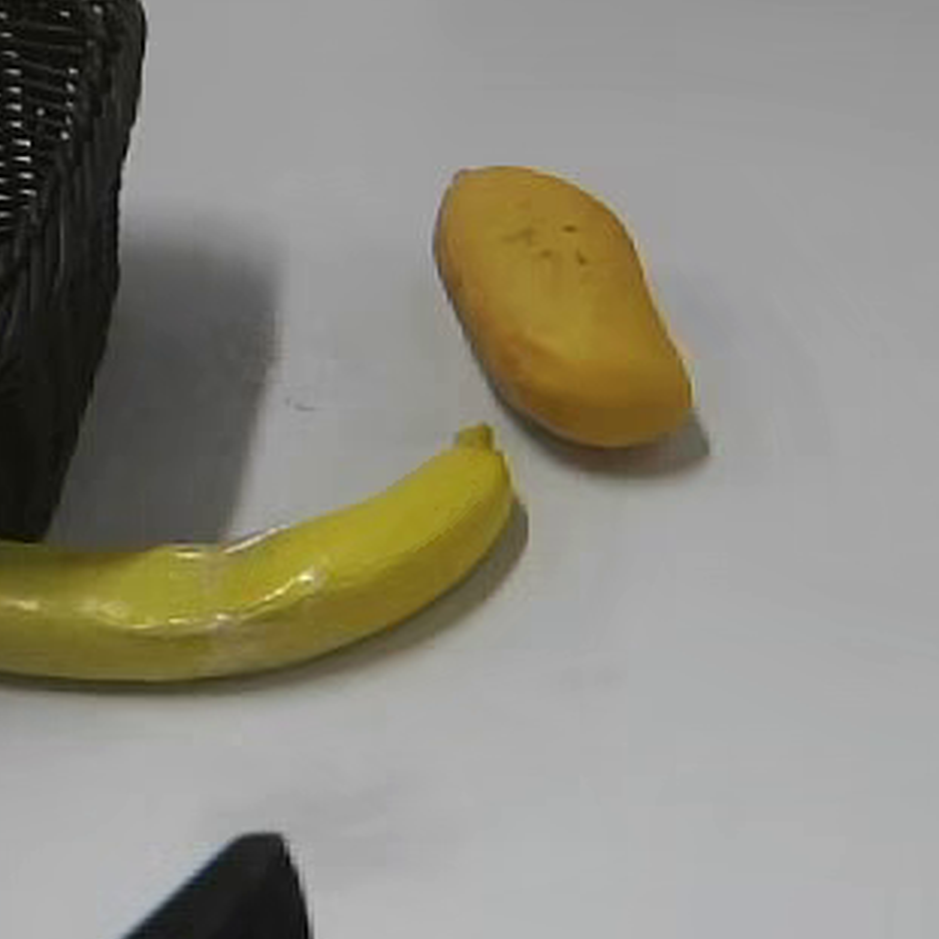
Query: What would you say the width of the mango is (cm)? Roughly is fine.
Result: 6 cm.
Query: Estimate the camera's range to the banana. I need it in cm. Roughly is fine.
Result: 39 cm.
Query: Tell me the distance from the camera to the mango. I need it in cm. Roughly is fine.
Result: 44 cm.
